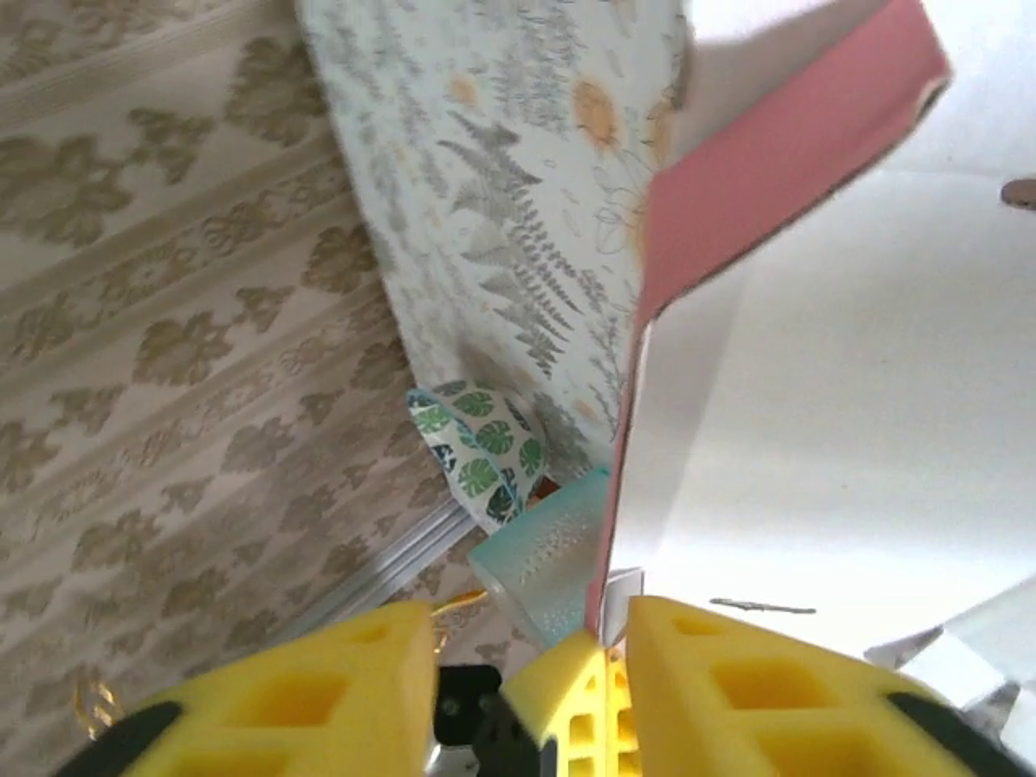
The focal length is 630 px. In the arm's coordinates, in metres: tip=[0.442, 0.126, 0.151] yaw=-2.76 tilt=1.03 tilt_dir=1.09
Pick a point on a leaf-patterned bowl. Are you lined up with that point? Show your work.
Leaf-patterned bowl: pixel (488, 445)
Where the gripper would land if lowered straight down: (1007, 218)
Gap right in the image ~ -0.132 m
Gap up in the image ~ -0.249 m
Image right, in the arm's axes = (cos(yaw), sin(yaw)) = (cos(-2.76), sin(-2.76)) = (-0.928, -0.372)
Image up, in the arm's axes = (-sin(yaw), cos(yaw)) = (0.372, -0.928)
Move = gap right * image right + gap up * image up = -0.132 * (-0.928, -0.372) + (-0.249) * (0.372, -0.928) = (0.030, 0.280) m
Goal = tip + move = (0.442, 0.126) + (0.030, 0.280) = (0.472, 0.406) m
Length of the move = sqrt(0.030**2 + 0.280**2) = 0.282 m
Lined up (within 0.02 m)? 0.282 >= 0.02, so no
